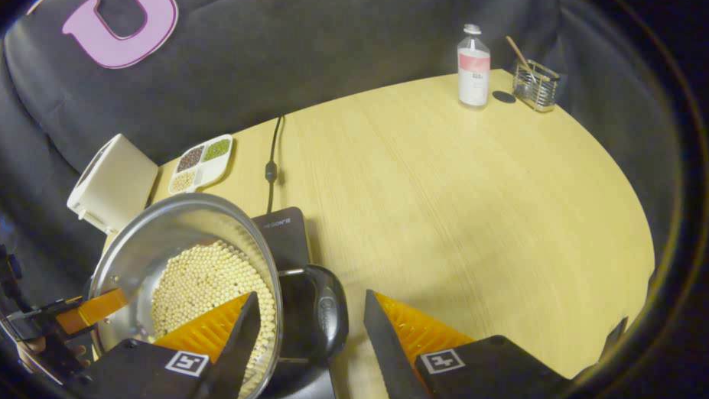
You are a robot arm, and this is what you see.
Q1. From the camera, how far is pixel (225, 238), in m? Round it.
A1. It's roughly 0.23 m from the lens.

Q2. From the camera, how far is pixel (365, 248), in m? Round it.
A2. It's roughly 0.29 m from the lens.

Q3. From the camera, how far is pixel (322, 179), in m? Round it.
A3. It's roughly 0.36 m from the lens.

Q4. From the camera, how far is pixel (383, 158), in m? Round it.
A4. It's roughly 0.37 m from the lens.

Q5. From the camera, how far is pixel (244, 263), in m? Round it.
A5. It's roughly 0.22 m from the lens.

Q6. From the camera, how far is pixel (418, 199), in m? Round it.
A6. It's roughly 0.32 m from the lens.

